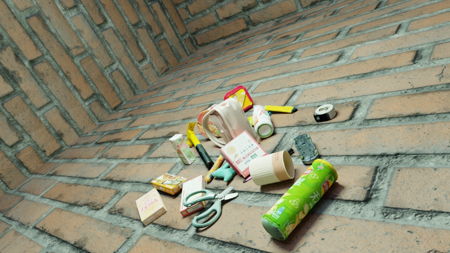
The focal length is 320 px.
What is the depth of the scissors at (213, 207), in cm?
93.9
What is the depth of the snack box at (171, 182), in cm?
118.0
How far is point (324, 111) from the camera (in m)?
1.08
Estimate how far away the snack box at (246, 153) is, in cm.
105.3
